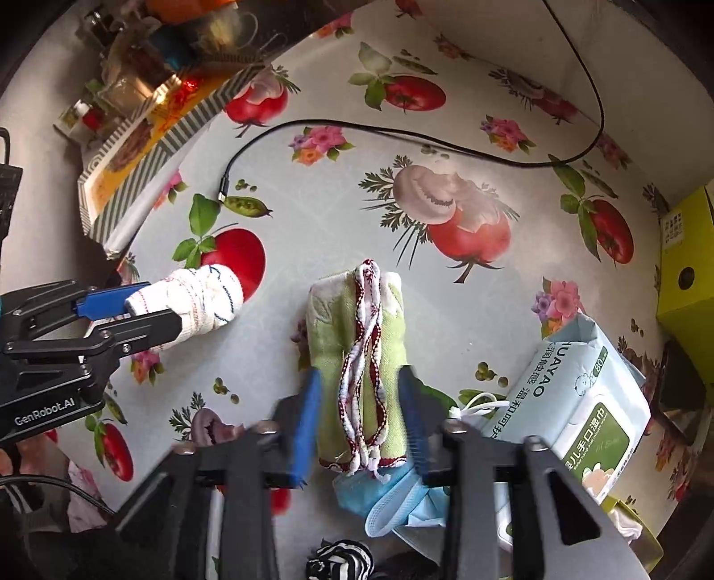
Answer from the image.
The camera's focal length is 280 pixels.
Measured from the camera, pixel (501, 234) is 18cm away.
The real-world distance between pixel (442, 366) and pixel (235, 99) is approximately 31cm.
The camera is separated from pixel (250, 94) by 20cm.
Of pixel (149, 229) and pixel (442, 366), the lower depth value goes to pixel (442, 366).
